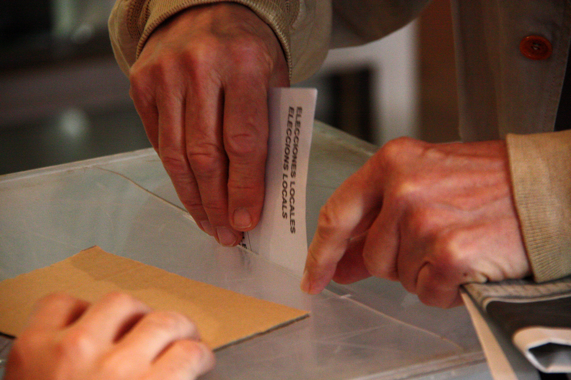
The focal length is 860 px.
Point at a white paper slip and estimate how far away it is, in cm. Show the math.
Pixel: (285, 180)
Endpoints: (278, 264), (293, 89)
Apparent span = sqrt((293 - 278)^2 + (264 - 89)^2) = 176 px
Physical span: about 10.3 cm
Depth = focal length * physical span / apparent span = 860 * 10.3 / 176 = 50.3 cm
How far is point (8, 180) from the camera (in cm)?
64.5
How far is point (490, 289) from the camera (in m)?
0.413
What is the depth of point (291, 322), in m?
0.455
